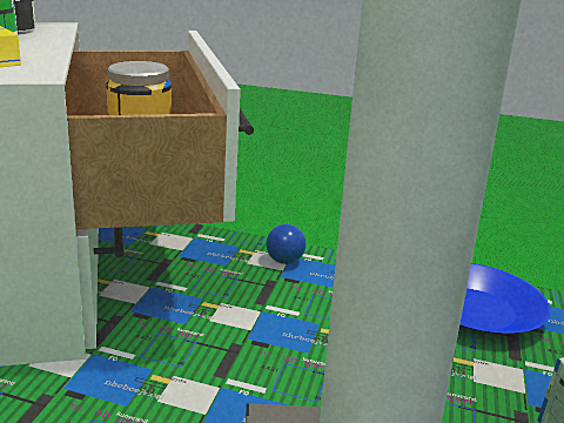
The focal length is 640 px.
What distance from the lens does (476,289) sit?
0.879 meters

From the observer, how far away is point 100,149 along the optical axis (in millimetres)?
599

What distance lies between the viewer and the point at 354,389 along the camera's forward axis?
30.4 centimetres

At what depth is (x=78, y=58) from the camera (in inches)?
33.56

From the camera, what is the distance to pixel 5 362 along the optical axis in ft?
2.162

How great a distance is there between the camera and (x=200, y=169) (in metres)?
0.633

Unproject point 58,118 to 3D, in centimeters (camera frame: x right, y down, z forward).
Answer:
(-20.4, -8.5, 56.6)

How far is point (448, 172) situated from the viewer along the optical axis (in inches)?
10.25

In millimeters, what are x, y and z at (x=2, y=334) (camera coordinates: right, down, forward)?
(-294, 129, 644)

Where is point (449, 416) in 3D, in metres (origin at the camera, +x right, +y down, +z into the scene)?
(0.167, 0.206, 0.654)

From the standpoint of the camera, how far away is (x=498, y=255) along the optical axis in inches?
111.60

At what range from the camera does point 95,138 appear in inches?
23.34
